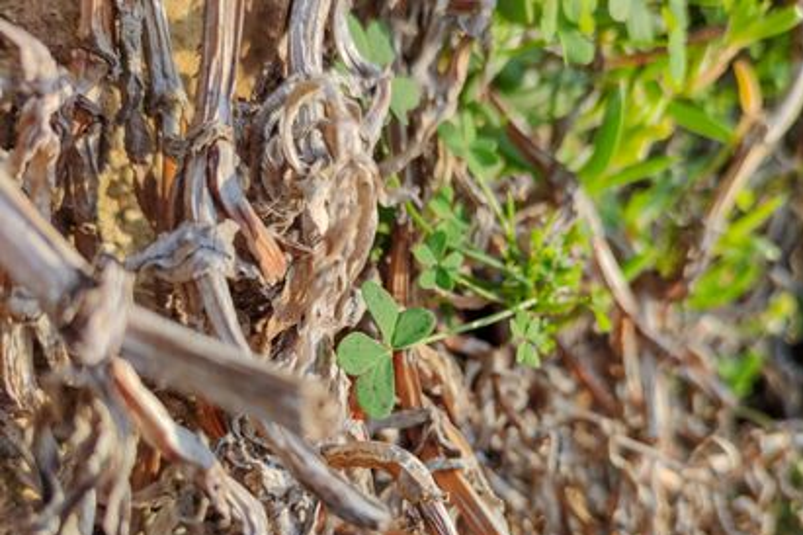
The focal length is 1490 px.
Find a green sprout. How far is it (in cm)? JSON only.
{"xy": [381, 352], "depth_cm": 29.3}
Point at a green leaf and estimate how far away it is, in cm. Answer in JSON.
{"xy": [606, 137], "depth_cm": 35.8}
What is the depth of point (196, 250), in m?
0.259
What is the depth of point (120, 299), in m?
0.227
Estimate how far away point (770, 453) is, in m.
0.391
